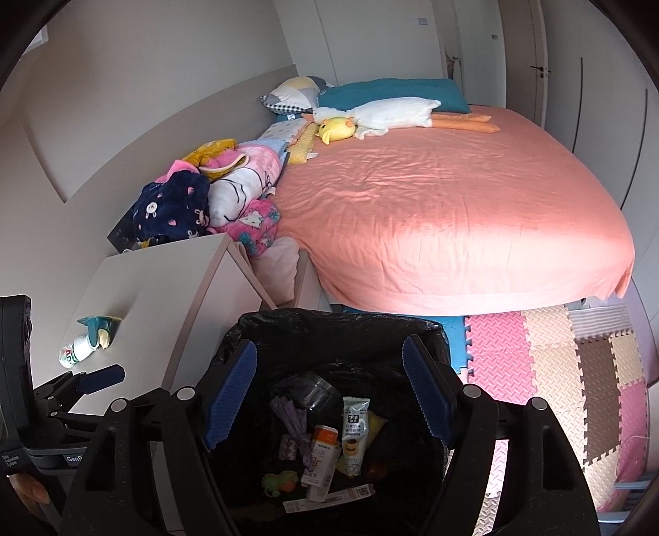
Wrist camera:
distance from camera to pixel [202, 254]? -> Roughly 0.378 meters.
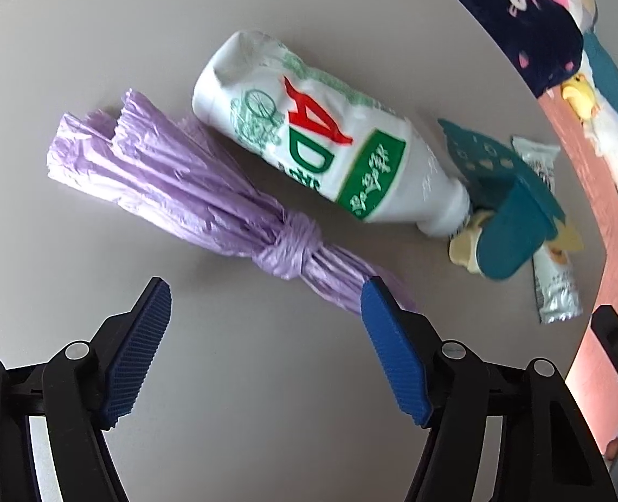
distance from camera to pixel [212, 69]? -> Roughly 0.107 meters.
